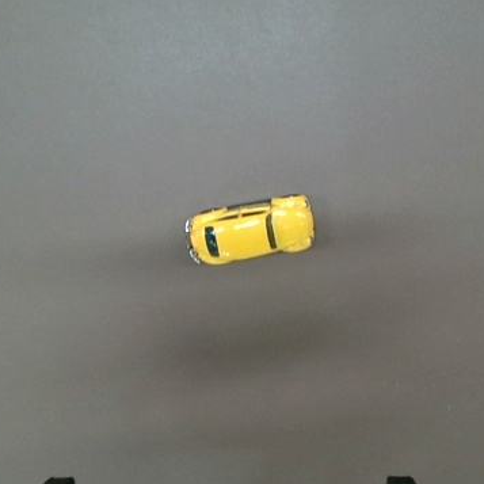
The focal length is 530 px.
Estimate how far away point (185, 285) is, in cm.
47.4
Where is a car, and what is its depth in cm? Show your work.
Pixel: (250, 231)
Endpoints: (187, 240), (314, 220)
Apparent size = √((314 - 187)² + (240 - 220)²) = 129 px
Actual size ≈ 10.9 cm
Distance = focal length × actual size / apparent size = 530 × 10.9 / 129 = 44.8 cm
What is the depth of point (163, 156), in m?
0.439
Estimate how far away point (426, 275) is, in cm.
47.8
